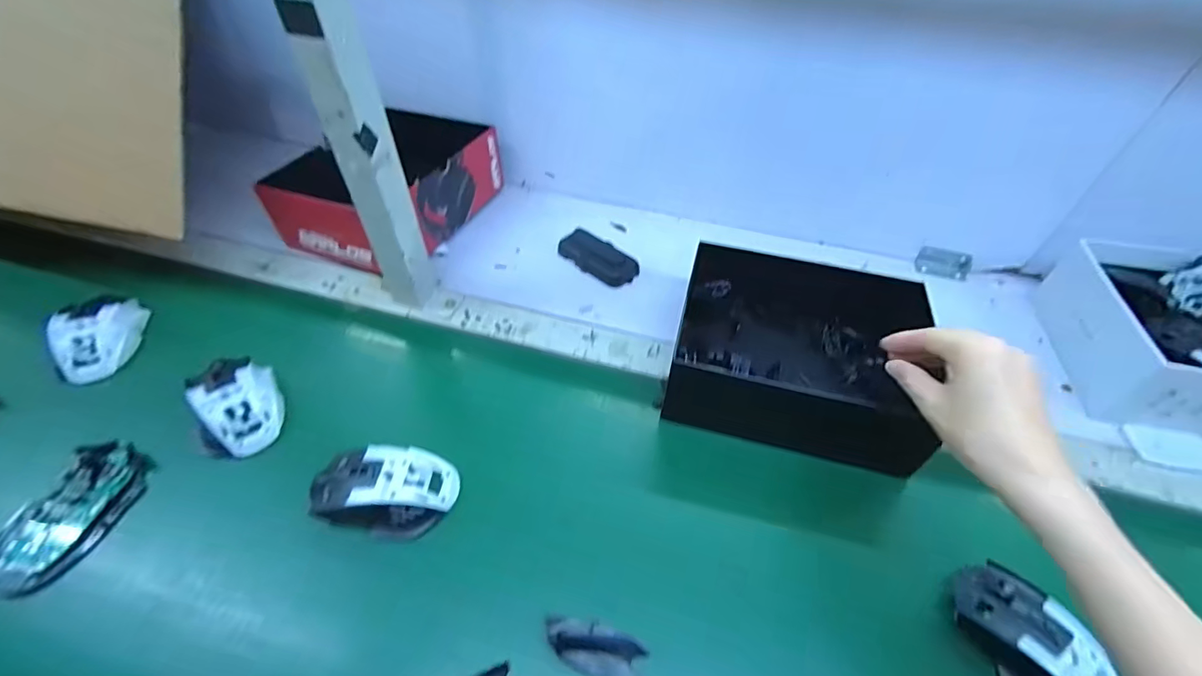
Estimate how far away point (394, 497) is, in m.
0.396
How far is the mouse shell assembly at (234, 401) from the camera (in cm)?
46.8
